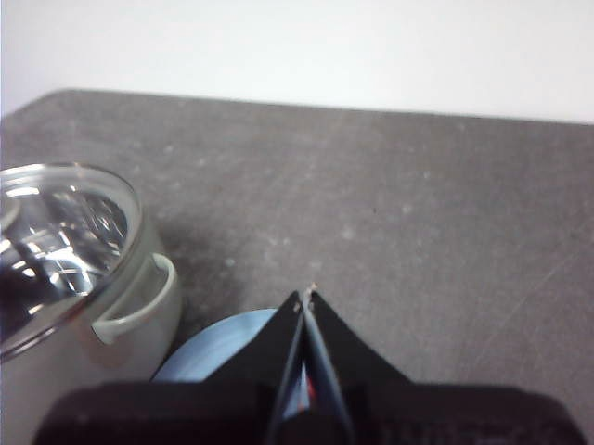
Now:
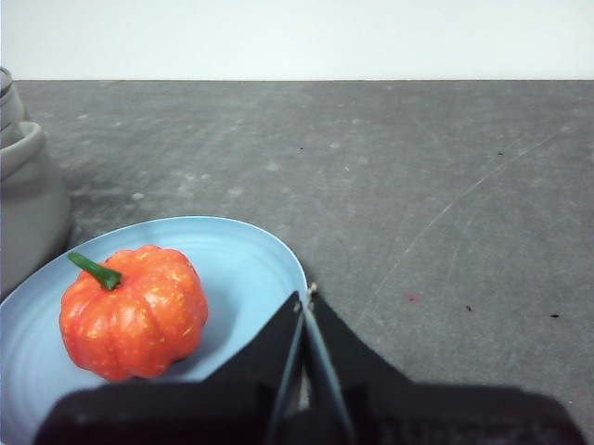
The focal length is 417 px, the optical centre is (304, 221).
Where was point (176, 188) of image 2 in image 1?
[262, 255]
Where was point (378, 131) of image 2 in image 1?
[449, 191]
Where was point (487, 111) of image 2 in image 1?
[563, 172]
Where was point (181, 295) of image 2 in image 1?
hidden
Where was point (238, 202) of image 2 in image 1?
[318, 278]
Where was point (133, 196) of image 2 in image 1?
[225, 261]
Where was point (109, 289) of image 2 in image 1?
hidden
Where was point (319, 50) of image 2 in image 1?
[392, 82]
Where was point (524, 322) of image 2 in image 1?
out of view
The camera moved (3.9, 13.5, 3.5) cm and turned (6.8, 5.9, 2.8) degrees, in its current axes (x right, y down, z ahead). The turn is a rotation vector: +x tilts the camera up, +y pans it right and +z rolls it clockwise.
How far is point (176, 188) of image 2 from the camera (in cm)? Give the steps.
Same point in image 1: (262, 255)
Lens distortion: small
Without the rotation = (262, 255) rotated by (-6.8, -5.9, -2.8) degrees = (220, 310)
Parallax in y = 310 - 188 = 122 px
Pixels from centre = 310 - 221 = 89 px
Depth = (focal length × move down - pixels from centre × move ahead) / parallax = (417 × 13.5 - 89 × 3.5) / 122 = (5629.5 - 311.5) / 122 = 5318 / 122 = 43.6 cm
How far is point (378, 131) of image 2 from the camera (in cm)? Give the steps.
Same point in image 1: (449, 191)
Lens distortion: small
Without the rotation = (449, 191) rotated by (-6.8, -5.9, -2.8) degrees = (402, 235)
Parallax in y = 235 - 131 = 104 px
Pixels from centre = 235 - 221 = 14 px
Depth = (focal length × move down - pixels from centre × move ahead) / parallax = (417 × 13.5 - 14 × 3.5) / 104 = (5629.5 - 49) / 104 = 5580.5 / 104 = 53.7 cm
